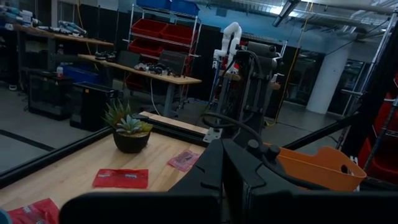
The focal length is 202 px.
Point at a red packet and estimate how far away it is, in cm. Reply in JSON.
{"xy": [121, 178], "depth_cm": 44.8}
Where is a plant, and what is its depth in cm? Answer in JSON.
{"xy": [129, 127], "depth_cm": 51.8}
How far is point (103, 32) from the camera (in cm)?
373.3
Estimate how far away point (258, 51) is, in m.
0.430
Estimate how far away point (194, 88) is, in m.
3.719
